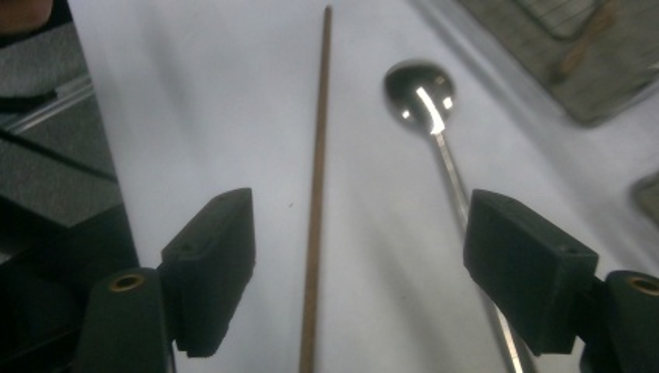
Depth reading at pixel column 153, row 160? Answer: Roughly 20.4 cm.
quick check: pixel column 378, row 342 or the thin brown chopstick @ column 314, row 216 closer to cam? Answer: Pixel column 378, row 342.
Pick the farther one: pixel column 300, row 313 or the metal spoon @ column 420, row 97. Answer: The metal spoon @ column 420, row 97.
